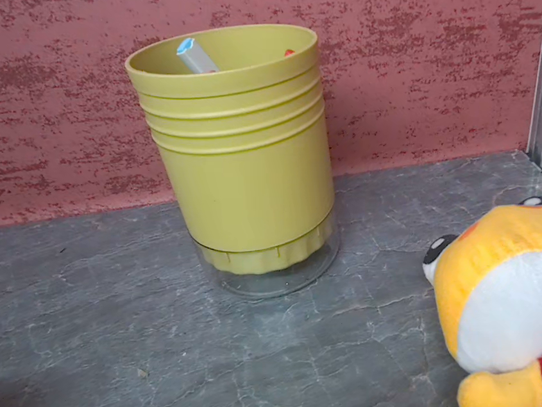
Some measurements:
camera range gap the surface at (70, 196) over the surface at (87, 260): 0.103 meters
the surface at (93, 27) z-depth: 0.432 meters
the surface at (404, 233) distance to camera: 0.354 meters
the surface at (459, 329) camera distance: 0.204 meters
